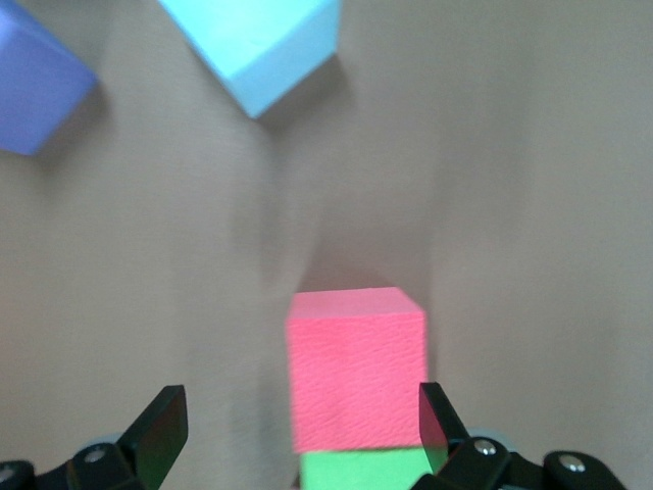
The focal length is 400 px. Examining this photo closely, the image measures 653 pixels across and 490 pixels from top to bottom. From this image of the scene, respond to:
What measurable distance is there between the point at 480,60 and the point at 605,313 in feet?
0.548

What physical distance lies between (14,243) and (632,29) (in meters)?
0.372

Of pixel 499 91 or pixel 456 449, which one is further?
pixel 499 91

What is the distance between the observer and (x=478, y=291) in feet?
0.762

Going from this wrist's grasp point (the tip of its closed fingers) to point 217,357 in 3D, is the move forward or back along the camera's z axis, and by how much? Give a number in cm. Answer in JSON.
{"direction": "forward", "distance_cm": 6.3}

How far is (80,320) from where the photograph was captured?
22.7cm

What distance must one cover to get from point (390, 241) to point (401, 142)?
0.186ft

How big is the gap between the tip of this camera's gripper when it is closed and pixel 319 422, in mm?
19

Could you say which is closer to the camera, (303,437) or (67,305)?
(303,437)

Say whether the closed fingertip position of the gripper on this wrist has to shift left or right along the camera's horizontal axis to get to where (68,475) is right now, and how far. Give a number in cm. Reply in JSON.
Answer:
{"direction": "left", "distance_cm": 5.3}

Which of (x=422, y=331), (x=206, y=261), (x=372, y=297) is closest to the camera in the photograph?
(x=422, y=331)

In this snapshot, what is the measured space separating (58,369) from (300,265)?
15.5 cm

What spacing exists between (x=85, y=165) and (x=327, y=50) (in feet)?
0.493

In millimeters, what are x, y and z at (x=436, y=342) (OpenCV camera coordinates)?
(64, 57, 234)

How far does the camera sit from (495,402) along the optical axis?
238 mm

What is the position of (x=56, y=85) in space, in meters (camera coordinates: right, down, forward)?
(-0.139, -0.082, 0.199)

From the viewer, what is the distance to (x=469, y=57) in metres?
0.221

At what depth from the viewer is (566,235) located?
0.756 ft

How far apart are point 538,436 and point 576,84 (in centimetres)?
21.1

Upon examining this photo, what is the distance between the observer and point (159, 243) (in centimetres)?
22.6

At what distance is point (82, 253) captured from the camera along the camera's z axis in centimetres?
22.5

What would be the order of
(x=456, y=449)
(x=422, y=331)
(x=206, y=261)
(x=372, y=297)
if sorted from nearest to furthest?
(x=456, y=449) → (x=422, y=331) → (x=372, y=297) → (x=206, y=261)

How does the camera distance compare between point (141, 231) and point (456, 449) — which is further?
point (141, 231)

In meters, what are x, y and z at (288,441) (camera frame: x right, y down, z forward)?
(-0.024, 0.113, 0.229)

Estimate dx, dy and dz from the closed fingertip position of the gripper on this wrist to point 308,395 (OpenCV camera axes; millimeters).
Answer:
(2, 4, 5)

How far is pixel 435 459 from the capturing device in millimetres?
123

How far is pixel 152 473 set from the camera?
0.118 meters
